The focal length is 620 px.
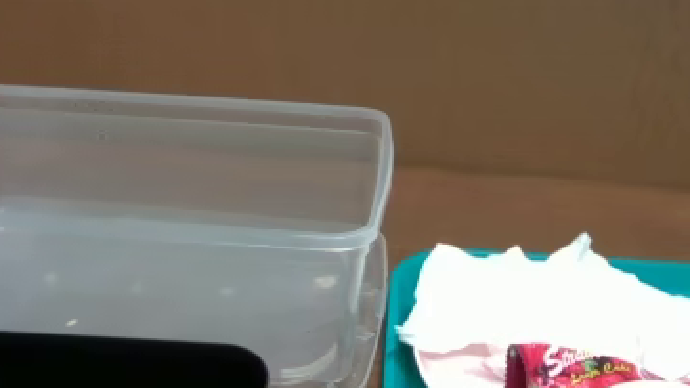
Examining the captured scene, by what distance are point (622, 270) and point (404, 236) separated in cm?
16.3

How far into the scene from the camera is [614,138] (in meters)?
0.584

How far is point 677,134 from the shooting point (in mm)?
574

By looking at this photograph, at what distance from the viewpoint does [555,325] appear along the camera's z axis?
366 millimetres

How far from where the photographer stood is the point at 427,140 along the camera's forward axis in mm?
612

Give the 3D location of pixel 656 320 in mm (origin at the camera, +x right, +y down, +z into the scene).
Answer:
(193, 78, 369)

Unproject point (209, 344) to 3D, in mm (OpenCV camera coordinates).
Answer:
(-66, 74, 300)

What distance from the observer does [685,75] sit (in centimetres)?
55.0

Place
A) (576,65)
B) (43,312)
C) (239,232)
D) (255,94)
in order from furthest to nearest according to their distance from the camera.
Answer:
1. (255,94)
2. (576,65)
3. (43,312)
4. (239,232)

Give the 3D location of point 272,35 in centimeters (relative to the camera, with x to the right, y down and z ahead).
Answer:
(-6.6, -14.5, 59.1)

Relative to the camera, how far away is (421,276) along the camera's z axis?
379 mm

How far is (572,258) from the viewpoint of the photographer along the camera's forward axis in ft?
1.300

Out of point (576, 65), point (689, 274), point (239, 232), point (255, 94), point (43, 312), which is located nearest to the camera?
point (239, 232)

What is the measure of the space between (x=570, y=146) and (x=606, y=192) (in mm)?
56

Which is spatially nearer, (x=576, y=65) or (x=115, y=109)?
(x=115, y=109)

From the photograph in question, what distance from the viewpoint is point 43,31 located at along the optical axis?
62.7cm

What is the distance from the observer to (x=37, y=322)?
33.7 cm

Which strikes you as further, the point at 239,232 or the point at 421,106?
the point at 421,106

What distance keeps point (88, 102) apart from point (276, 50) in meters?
0.202

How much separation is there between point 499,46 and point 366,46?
0.121 metres

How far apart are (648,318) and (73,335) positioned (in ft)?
1.082

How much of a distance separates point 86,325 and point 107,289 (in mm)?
33

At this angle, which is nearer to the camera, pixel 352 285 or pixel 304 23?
pixel 352 285
